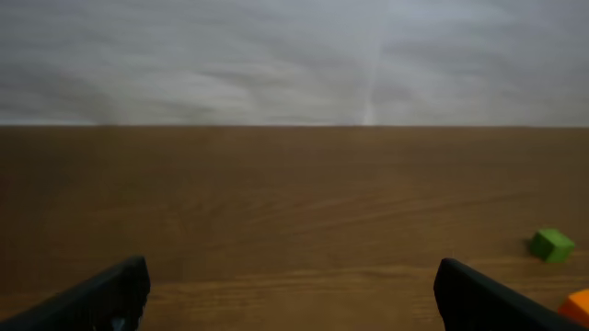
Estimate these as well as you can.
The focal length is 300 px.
Question: Is the green cube seen at <550, 244> inside 0.2 m of the manipulator's finger tips? (yes/no)
Answer: no

